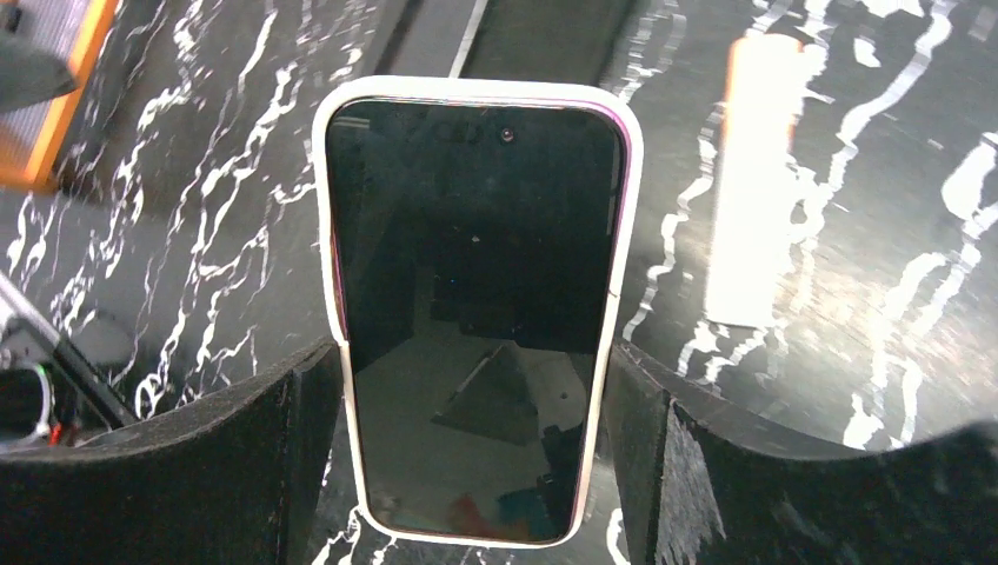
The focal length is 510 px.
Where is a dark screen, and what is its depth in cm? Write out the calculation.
Pixel: (471, 306)
Endpoints: (345, 315), (600, 328)
Span in pixels = sqrt((600 - 345)**2 + (328 - 315)**2) = 255 px
True span ~ 6.7 cm
Distance from the camera = focal length * true span / span in pixels = 510 * 6.7 / 255 = 13.4 cm
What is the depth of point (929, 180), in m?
0.19
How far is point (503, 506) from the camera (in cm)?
16.0
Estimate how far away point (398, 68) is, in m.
0.30
